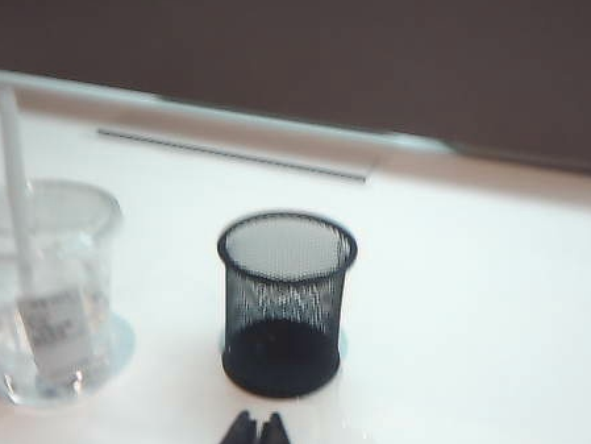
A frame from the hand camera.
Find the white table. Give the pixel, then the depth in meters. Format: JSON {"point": [548, 326], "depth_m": 0.476}
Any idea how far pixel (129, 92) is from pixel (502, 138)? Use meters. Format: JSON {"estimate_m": 0.554}
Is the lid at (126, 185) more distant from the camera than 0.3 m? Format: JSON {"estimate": null}
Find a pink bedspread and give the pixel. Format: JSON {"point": null}
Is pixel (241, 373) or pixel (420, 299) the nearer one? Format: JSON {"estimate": "pixel (241, 373)"}
